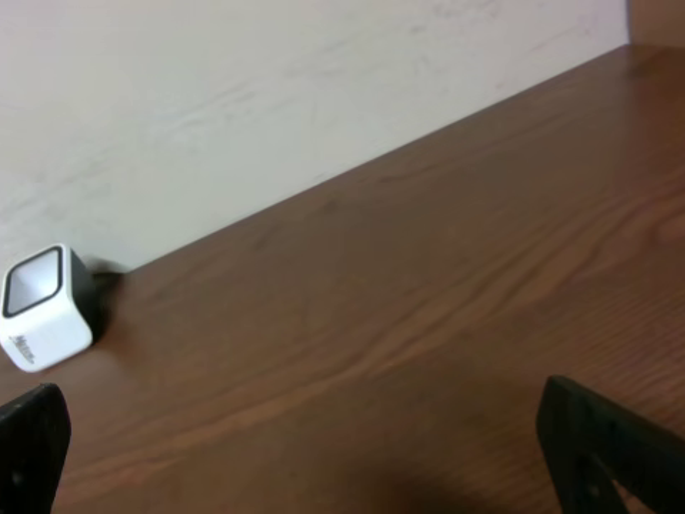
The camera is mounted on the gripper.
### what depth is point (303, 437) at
300 mm

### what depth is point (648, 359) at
271 mm

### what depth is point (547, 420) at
97 mm

